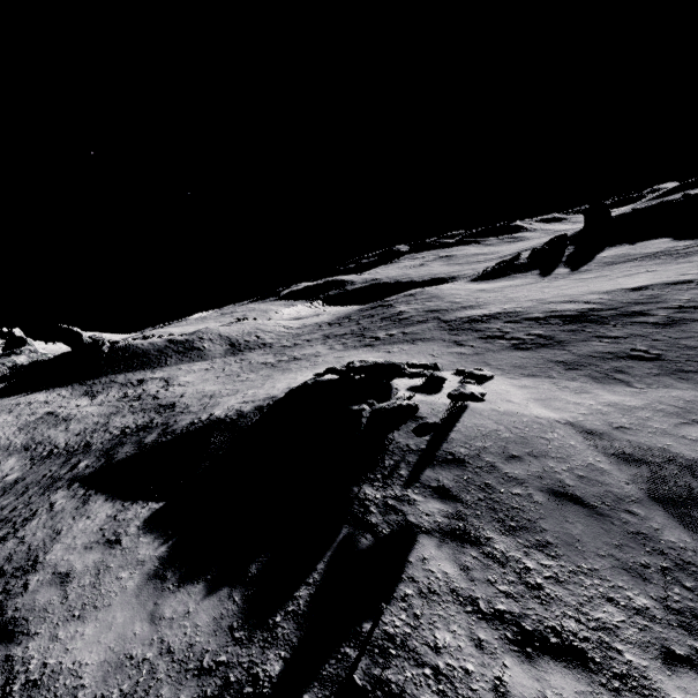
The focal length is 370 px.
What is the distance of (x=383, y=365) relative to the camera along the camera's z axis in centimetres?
1209

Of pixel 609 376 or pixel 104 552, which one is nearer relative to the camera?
pixel 104 552

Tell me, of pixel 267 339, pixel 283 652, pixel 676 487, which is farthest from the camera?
pixel 267 339

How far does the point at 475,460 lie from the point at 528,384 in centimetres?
475

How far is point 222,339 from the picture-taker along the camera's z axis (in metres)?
37.4

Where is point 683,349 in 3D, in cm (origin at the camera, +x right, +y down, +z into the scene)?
(1100, 1, 1191)

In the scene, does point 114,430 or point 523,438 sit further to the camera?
point 114,430

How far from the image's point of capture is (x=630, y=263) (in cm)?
2935

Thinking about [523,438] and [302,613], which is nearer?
[302,613]

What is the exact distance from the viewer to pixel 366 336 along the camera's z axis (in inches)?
979

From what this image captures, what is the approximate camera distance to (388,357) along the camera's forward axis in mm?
18380

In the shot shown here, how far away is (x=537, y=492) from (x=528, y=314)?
14.2m

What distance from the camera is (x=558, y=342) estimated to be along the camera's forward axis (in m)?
15.0

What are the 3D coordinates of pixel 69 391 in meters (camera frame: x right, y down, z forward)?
(-22.78, 3.53, 30.58)

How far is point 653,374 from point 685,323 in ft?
15.1

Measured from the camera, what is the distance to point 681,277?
20.1 m

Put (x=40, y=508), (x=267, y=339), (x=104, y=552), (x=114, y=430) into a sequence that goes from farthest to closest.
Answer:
(x=267, y=339) → (x=114, y=430) → (x=40, y=508) → (x=104, y=552)

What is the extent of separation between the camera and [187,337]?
38.0 metres

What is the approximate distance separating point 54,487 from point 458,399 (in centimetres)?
1402

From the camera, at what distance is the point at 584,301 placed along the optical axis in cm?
1962

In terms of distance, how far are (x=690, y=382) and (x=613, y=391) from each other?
6.63 ft

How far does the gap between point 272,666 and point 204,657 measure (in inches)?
45.6

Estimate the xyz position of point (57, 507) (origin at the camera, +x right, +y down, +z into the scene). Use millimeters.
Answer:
(-8737, 4750, 11164)
